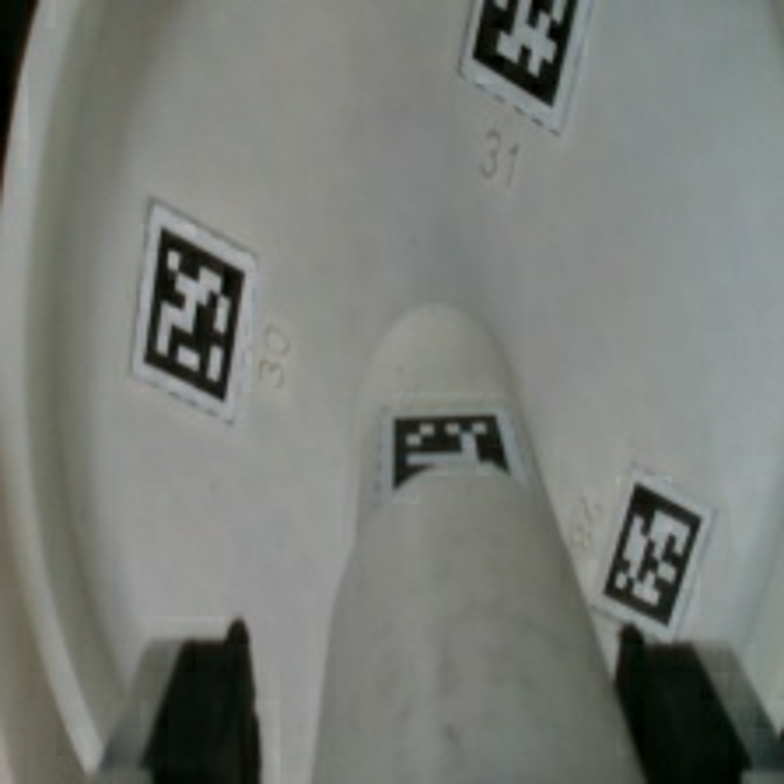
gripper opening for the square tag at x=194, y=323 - 26 mm
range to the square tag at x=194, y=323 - 137 mm
